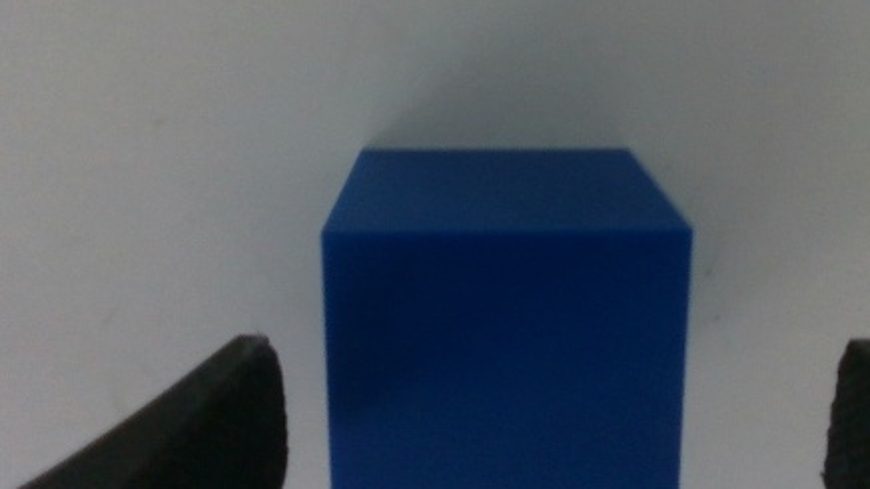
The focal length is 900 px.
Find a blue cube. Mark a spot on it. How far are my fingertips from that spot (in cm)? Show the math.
Where the fingertips would meet: at (561, 400), depth ≈ 11.9 cm
Blue cube: at (507, 252), depth ≈ 13.1 cm
Ahead = object depth − fingertip depth = 13.1 − 11.9 = 1.2 cm
Right of the fingertips ≈ -0.7 cm
Down from the fingertips ≈ -1.8 cm
Distance = √(ahead² + right² + down²) = √(1.2² + (-0.7)² + (-1.8)²) = 2.3 cm
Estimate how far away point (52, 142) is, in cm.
16.7
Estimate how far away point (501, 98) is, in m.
0.169
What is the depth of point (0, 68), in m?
0.164
